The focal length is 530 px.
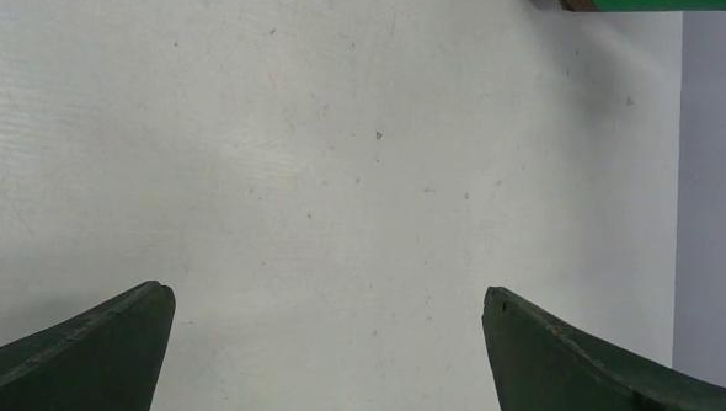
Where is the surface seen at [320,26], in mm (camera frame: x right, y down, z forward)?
(-22, -93, 283)

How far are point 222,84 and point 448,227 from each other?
18.2cm

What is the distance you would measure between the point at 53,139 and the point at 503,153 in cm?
31.0

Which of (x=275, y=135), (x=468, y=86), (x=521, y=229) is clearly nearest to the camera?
(x=275, y=135)

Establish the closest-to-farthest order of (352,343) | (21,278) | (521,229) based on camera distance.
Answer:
(21,278)
(352,343)
(521,229)

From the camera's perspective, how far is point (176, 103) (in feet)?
0.74

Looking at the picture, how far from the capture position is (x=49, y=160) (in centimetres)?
19.0

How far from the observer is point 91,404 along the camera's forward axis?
10.0cm

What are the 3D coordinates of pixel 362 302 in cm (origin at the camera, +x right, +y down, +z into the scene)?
(0.0, 5.5, 30.1)

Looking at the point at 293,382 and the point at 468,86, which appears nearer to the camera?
the point at 293,382

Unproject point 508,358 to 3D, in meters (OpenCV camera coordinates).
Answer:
(0.034, 0.036, 0.125)

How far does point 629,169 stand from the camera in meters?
0.59

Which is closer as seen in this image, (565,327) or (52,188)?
(565,327)

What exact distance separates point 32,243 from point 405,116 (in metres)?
0.21

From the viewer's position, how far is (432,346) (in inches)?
13.62

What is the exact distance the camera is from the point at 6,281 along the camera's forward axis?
179 millimetres

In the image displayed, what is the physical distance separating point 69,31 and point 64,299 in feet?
0.33

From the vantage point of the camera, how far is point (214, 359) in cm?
23.5

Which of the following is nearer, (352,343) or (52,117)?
(52,117)

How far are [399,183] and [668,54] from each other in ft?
1.75

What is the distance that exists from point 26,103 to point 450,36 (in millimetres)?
263

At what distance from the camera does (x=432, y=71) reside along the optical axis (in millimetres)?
348

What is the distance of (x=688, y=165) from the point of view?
0.72m
